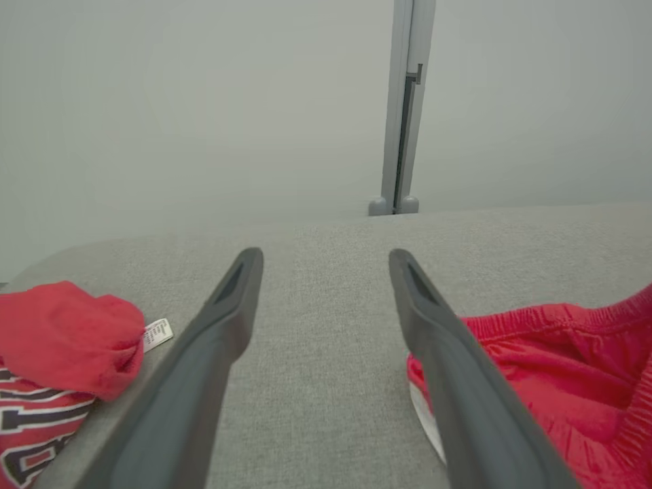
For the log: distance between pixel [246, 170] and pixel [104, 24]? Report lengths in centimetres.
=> 31.8 centimetres
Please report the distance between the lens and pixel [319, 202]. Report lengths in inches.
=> 27.8 inches
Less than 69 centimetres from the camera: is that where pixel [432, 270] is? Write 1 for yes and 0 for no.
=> 1
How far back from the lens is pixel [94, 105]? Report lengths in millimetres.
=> 569 millimetres
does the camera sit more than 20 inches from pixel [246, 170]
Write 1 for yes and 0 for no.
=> 1
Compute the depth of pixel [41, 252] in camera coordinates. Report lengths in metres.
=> 0.733 metres
